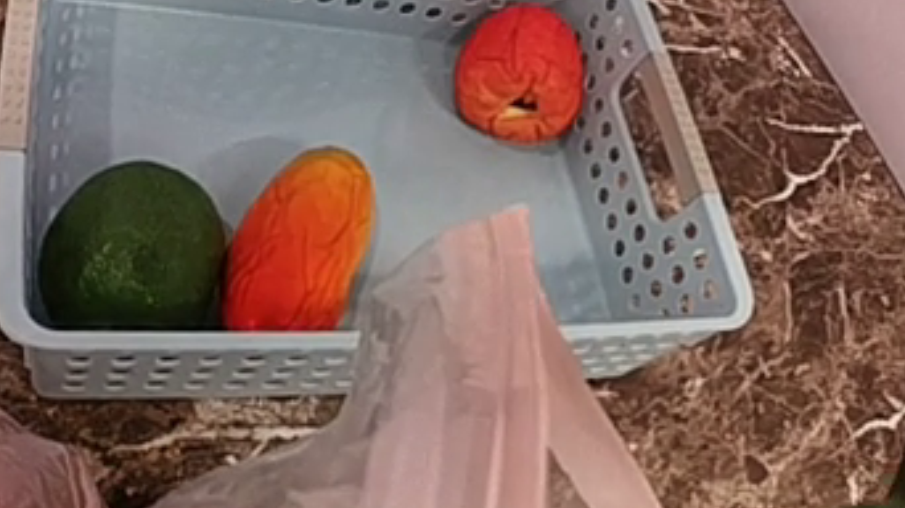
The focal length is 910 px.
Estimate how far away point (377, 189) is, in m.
0.41
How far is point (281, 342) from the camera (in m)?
0.27
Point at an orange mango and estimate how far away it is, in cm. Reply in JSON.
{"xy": [302, 236], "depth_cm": 33.0}
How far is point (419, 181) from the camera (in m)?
0.43
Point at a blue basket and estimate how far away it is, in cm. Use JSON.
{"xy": [215, 25], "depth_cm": 41.6}
